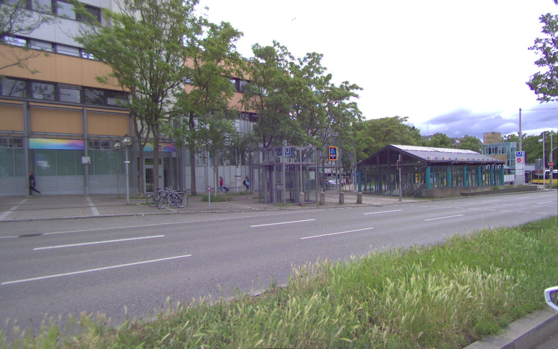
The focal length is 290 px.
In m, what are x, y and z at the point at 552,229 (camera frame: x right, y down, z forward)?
(5.82, 1.08, 6.13)

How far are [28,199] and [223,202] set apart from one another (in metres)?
12.0

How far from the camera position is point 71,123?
22.9m

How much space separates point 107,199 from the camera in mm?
18578

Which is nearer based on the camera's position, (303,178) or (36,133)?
(303,178)

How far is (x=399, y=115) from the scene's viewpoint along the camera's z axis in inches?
1514

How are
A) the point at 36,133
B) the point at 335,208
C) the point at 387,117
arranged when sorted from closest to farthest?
the point at 335,208 < the point at 36,133 < the point at 387,117

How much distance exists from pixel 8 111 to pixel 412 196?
101 ft

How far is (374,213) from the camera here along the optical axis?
42.2 feet

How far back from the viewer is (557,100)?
28.1 feet

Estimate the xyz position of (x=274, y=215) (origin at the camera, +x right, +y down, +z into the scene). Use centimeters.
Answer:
(-32, 171, 1303)

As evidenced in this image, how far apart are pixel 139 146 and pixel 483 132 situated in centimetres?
7619

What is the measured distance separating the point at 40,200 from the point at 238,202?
1192 centimetres

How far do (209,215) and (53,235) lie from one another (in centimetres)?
595

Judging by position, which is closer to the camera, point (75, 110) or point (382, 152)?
point (75, 110)

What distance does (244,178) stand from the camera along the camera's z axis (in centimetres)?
2830

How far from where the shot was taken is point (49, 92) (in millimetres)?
22601

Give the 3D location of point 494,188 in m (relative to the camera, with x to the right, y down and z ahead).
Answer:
(21.97, 1.19, 29.52)

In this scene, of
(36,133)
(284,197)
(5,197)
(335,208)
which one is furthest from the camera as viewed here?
(36,133)

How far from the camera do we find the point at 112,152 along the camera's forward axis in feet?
80.7

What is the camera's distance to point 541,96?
953 cm

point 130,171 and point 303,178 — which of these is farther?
point 130,171

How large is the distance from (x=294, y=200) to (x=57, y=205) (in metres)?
13.0
